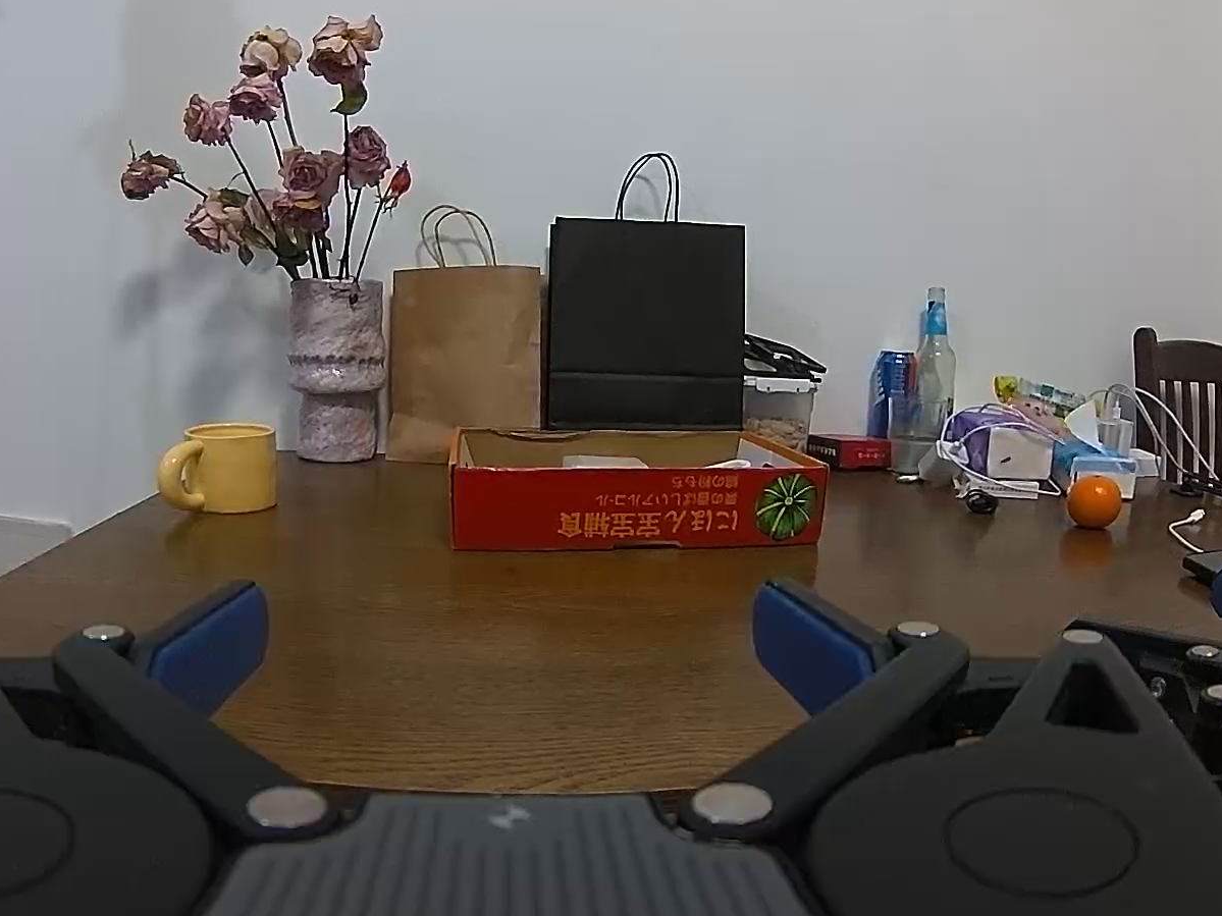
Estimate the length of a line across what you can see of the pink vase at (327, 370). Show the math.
Physical span ≈ 12.6 cm
Opposite edges: (289, 370), (384, 370)
Span in pixels = 384 - 289 = 95 px
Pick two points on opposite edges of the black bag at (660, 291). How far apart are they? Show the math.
Physical span ≈ 25.5 cm
Opposite edges: (548, 290), (743, 292)
Span in pixels = sqrt((743 - 548)^2 + (292 - 290)^2) = 195 px
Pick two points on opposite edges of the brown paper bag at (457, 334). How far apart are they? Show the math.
Physical span ≈ 20.9 cm
Opposite edges: (391, 332), (540, 338)
Span in pixels = sqrt((540 - 391)^2 + (338 - 332)^2) = 149 px
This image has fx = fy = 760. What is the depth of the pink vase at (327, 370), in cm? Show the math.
Depth = focal length * physical span / span in pixels = 760 * 12.6 / 95 = 100.8 cm
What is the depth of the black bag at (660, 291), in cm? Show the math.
Depth = focal length * physical span / span in pixels = 760 * 25.5 / 195 = 99.4 cm
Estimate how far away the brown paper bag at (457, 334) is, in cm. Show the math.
Depth = focal length * physical span / span in pixels = 760 * 20.9 / 149 = 106.6 cm
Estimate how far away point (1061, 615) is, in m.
0.428
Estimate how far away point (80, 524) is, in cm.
111.7
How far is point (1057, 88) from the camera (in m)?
1.016
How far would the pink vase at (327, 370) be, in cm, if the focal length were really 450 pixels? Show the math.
Depth = focal length * physical span / span in pixels = 450 * 12.6 / 95 = 59.7 cm
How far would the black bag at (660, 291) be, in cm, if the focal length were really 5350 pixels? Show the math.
Depth = focal length * physical span / span in pixels = 5350 * 25.5 / 195 = 699.6 cm
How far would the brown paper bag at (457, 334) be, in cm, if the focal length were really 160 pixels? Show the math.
Depth = focal length * physical span / span in pixels = 160 * 20.9 / 149 = 22.4 cm
